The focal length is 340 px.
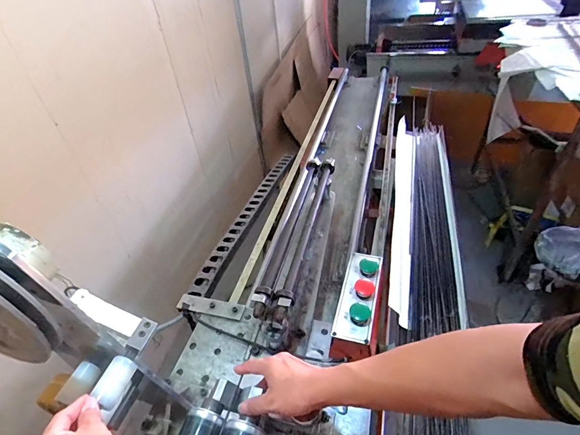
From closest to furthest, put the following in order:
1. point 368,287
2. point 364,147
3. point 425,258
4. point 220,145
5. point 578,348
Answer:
1. point 578,348
2. point 368,287
3. point 425,258
4. point 364,147
5. point 220,145

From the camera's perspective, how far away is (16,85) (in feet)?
2.70

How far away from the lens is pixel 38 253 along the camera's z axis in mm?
438

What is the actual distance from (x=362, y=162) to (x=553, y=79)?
72.6 cm

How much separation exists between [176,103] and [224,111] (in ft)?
1.14

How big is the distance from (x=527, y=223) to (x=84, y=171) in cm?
189.7

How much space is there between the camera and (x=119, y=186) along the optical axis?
1197 millimetres

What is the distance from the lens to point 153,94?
4.562ft

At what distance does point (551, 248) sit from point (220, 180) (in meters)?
1.44

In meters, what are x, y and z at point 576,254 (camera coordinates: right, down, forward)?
(1.012, 0.130, 1.249)

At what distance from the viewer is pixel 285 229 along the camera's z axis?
100.0 cm

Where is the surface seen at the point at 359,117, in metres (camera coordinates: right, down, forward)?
(0.340, -0.496, 1.716)

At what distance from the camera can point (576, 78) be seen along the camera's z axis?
122.8cm

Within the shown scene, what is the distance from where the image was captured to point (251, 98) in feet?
6.96

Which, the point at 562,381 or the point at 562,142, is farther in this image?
the point at 562,142

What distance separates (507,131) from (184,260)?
1852 mm

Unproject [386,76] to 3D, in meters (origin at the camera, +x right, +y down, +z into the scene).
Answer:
(0.567, -0.832, 2.050)

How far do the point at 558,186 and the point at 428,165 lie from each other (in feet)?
3.15

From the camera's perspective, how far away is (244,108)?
1.99m

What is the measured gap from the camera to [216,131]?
5.601 ft

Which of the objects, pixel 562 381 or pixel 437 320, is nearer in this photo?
pixel 562 381

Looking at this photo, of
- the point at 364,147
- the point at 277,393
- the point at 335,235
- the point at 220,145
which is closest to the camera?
the point at 277,393

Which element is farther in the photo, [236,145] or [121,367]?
[236,145]
